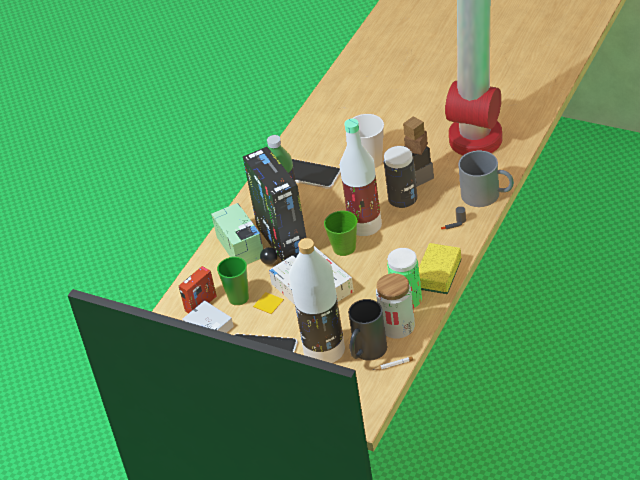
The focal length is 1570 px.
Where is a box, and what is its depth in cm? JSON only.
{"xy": [210, 318], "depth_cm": 337.4}
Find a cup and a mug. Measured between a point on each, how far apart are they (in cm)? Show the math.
Cup: pixel (234, 279), depth ≈ 336.6 cm
Mug: pixel (367, 330), depth ≈ 320.8 cm
Difference in the image plane ≈ 29.8 cm
Depth difference = 336.6 − 320.8 = 15.8 cm
Distance = √(difference in the image plane² + depth difference²) = √(29.8² + 15.8²) = 33.7 cm
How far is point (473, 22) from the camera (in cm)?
349.7
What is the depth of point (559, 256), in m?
4.435
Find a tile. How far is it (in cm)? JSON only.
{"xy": [268, 303], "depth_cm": 342.3}
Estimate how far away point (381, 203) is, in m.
3.618
